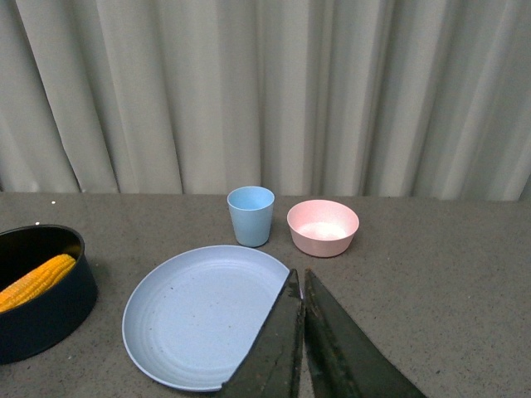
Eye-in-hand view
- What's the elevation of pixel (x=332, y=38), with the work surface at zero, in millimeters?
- Approximately 307 millimeters.
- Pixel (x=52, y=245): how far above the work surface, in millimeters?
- Approximately 54 millimeters.
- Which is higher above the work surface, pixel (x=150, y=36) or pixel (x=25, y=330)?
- Pixel (x=150, y=36).
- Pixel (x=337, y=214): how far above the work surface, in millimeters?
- Approximately 31 millimeters.
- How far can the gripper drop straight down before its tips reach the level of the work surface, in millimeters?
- Approximately 281 millimeters.
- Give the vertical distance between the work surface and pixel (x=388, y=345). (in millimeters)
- Approximately 0 millimeters.
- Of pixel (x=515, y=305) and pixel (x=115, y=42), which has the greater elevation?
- Pixel (x=115, y=42).
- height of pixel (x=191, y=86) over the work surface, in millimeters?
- Approximately 231 millimeters.
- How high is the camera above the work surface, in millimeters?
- Approximately 351 millimeters.
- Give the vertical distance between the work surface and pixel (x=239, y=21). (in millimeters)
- Approximately 335 millimeters.
